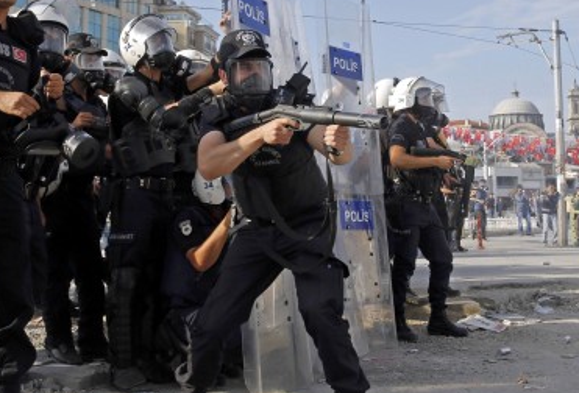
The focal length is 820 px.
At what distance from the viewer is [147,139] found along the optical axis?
499 cm

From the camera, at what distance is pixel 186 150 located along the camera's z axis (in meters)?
5.04

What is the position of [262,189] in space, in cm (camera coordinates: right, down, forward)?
(-12, -3, 388)

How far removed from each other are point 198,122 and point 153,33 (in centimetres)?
123

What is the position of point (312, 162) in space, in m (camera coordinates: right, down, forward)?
(0.11, -0.16, 4.00)

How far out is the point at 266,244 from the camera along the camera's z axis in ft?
12.7

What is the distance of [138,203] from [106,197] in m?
0.41

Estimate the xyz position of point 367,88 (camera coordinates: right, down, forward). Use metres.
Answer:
(0.61, -0.85, 6.43)

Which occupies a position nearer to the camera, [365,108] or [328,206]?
[328,206]

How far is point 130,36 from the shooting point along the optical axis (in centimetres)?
526

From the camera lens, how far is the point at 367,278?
19.9 ft

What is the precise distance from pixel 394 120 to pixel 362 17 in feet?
3.03

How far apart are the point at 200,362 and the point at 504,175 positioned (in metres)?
65.2

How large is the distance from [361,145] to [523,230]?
26082 mm

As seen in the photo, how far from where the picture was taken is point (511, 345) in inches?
244

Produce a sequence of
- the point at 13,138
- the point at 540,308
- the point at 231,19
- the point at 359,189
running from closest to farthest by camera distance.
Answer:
the point at 13,138 → the point at 231,19 → the point at 359,189 → the point at 540,308

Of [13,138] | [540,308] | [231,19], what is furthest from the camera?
[540,308]

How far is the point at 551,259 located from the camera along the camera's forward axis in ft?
49.5

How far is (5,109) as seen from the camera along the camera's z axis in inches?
128

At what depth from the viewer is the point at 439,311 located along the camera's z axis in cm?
664

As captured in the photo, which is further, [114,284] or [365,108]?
[365,108]

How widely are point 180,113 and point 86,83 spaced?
168cm

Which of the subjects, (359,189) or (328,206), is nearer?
(328,206)
